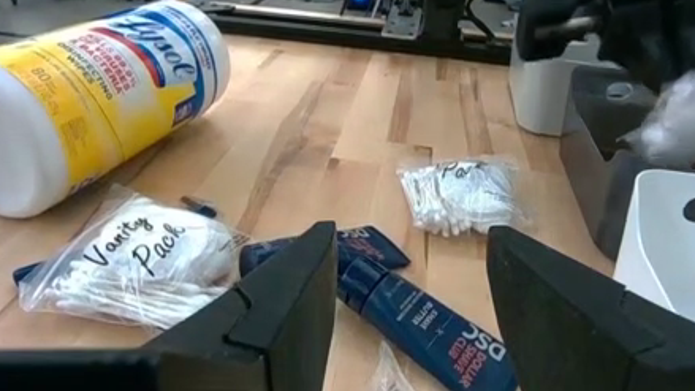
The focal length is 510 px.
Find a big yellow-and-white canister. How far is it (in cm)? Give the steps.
Position in the image: (64, 95)
Edges: (55, 30), (96, 179)
Apparent span = √((96 − 55)² + (179 − 30)²) = 155 px
Actual span ≈ 10.4 cm
Distance from the camera = focal length × actual span ÷ apparent span = 510 × 10.4 ÷ 155 = 34.2 cm
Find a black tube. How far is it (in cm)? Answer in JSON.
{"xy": [418, 331], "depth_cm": 26.5}
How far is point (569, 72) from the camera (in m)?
0.48
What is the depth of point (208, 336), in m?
0.06
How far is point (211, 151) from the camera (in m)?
0.44
